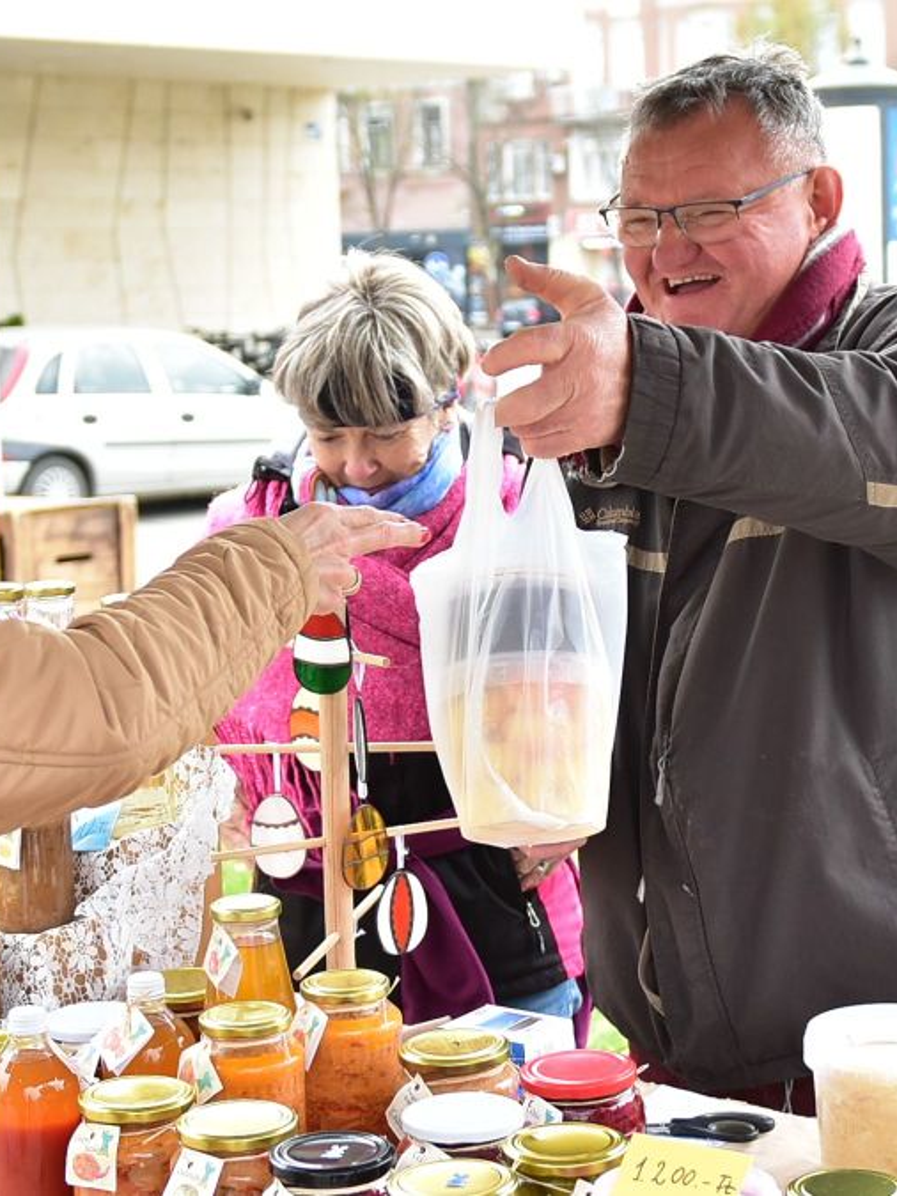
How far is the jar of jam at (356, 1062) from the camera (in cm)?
195.2
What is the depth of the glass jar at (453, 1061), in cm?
192.6
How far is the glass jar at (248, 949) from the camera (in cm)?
201.4
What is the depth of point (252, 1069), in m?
1.834
